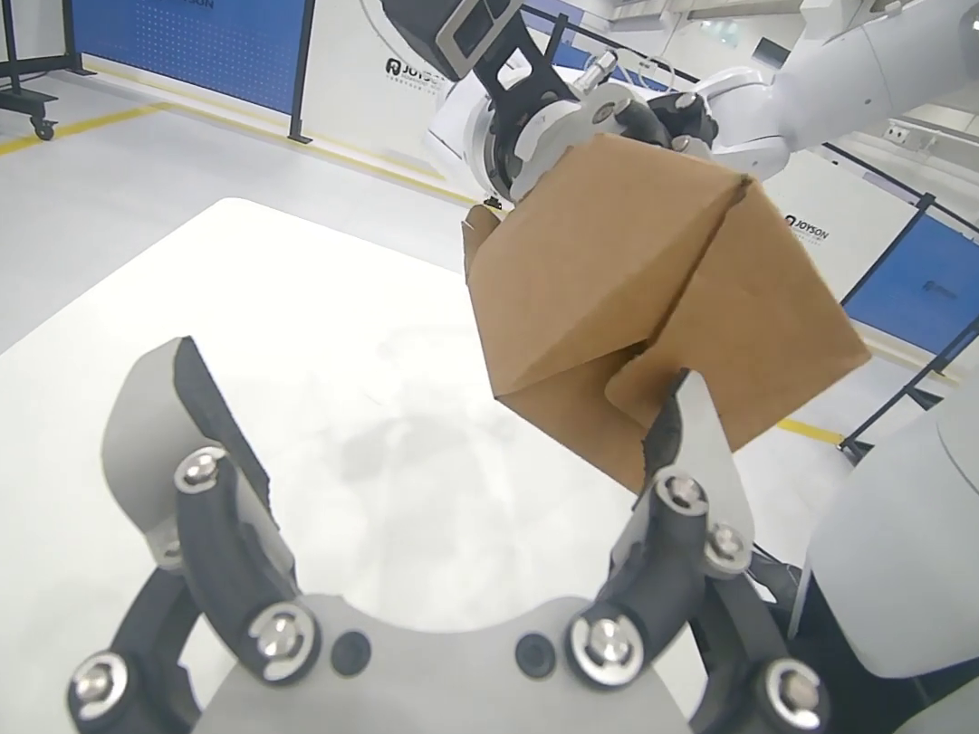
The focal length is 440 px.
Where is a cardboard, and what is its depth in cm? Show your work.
Pixel: (643, 263)
Edge pixels: (497, 397), (781, 216)
Apparent size = sqrt((781 - 497)^2 + (397 - 216)^2) = 337 px
True size ≈ 8.0 cm
Depth = focal length * true size / apparent size = 440 * 8.0 / 337 = 10.4 cm
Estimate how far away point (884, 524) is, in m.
0.36
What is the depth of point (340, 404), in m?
0.41
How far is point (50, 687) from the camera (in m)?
0.19
